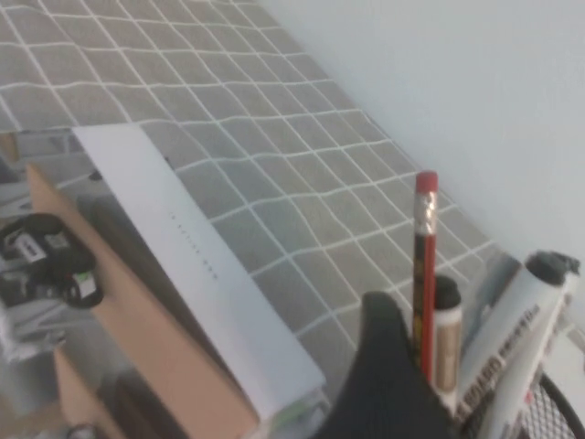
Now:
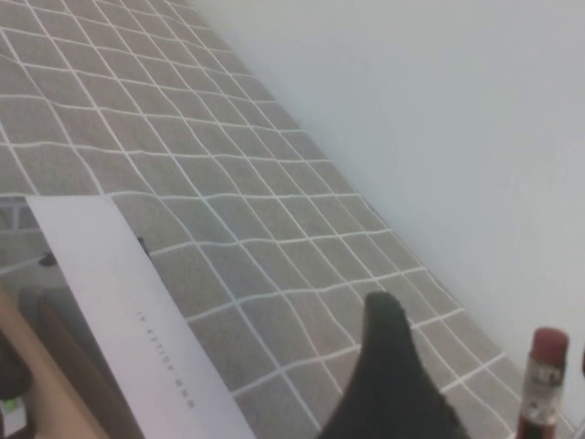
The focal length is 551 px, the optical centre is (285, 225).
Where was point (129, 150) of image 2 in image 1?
[149, 84]
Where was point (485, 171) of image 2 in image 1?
[473, 78]
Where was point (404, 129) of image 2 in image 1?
[399, 44]
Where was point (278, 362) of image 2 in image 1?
[285, 250]
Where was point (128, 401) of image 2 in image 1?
[168, 275]
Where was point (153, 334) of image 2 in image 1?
[182, 228]
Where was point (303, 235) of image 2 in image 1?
[307, 149]
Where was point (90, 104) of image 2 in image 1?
[112, 45]
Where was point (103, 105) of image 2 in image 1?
[123, 45]
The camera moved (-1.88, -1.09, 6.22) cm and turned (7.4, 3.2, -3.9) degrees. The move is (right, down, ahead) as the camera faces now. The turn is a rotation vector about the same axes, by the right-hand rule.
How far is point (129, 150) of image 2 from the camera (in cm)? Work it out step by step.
In image 1: (149, 84)
Lens distortion: small
With the camera's turn undone = (149, 84) rotated by (-7.4, -3.2, 3.9) degrees = (127, 146)
Shift in y = 146 − 150 = -4 px, too small to triangulate
Depth by eye ≈ 37.5 cm
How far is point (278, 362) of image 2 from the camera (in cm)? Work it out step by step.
In image 1: (285, 250)
Lens distortion: small
With the camera's turn undone = (285, 250) rotated by (-7.4, -3.2, 3.9) degrees = (250, 321)
Shift in y = 321 − 362 = -41 px
Pixels from centre = 321 − 225 = 96 px
Depth = (focal length × move down − pixels from centre × move ahead) / shift = (551 × (-1.09) − 96 × 6.22) / (-41) = (-600.59 − 597.12) / (-41) = -1197.71 / (-41) = 29.2 cm
